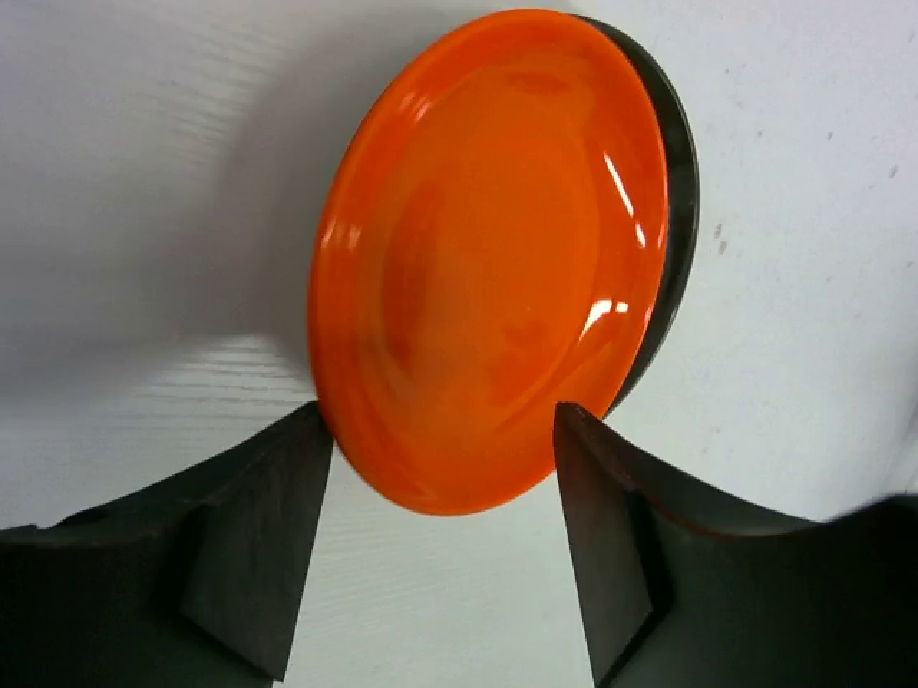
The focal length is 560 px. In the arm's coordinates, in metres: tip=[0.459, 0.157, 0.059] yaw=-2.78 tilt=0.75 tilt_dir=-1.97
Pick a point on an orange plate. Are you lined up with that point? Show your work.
Orange plate: at (492, 240)
Going straight down, the gripper lands at: (396, 379)
Gap right in the image ≈ 0.040 m
Gap up in the image ≈ 0.037 m
Image right, in the arm's axes = (cos(yaw), sin(yaw)) = (cos(-2.78), sin(-2.78)) = (-0.935, -0.354)
Image up, in the arm's axes = (-sin(yaw), cos(yaw)) = (0.354, -0.935)
Move = gap right × image right + gap up × image up = 0.040 × (-0.935, -0.354) + 0.037 × (0.354, -0.935) = (-0.024, -0.049) m
Goal = tip + move = (0.459, 0.157) + (-0.024, -0.049) = (0.435, 0.108) m
Distance to move = √((-0.024)² + (-0.049)²) = 0.055 m
Lined up (within 0.02 m)? 0.055 ≥ 0.02, so no
